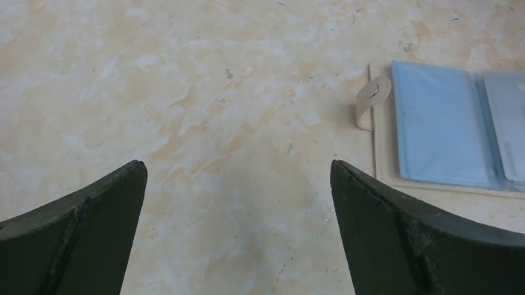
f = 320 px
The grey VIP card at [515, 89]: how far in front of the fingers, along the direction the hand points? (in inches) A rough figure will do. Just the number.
4
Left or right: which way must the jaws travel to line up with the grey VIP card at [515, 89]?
right
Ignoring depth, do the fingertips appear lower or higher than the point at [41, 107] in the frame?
lower
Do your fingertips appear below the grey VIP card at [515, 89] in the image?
yes
